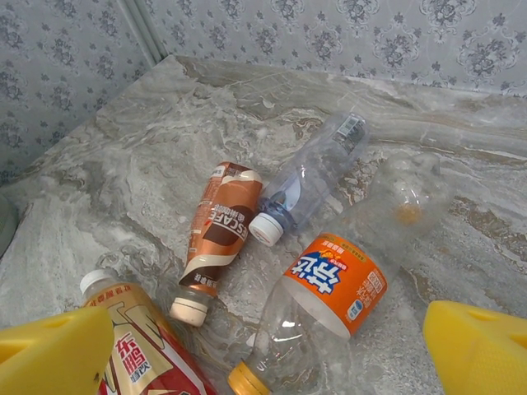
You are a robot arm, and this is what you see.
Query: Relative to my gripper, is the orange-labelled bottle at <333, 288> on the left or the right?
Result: right
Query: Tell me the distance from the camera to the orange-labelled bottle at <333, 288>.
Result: about 0.228 meters
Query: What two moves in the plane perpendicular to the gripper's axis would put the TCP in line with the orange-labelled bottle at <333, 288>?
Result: right by 0.049 meters; down by 0.084 meters
